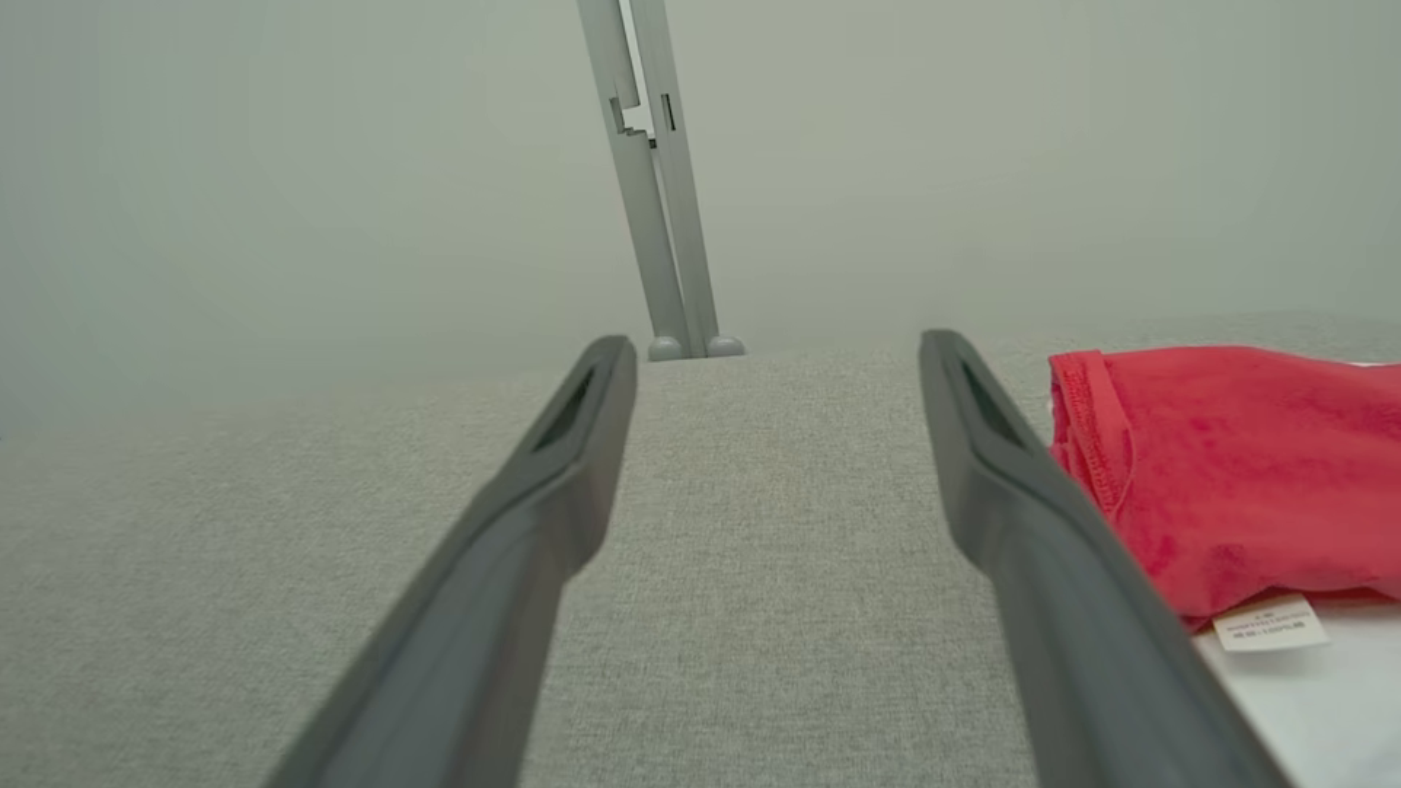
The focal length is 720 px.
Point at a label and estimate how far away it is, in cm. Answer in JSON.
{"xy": [1266, 625], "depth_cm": 20.0}
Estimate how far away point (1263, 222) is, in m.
0.690
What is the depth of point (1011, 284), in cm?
74.0
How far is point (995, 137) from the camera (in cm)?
68.2
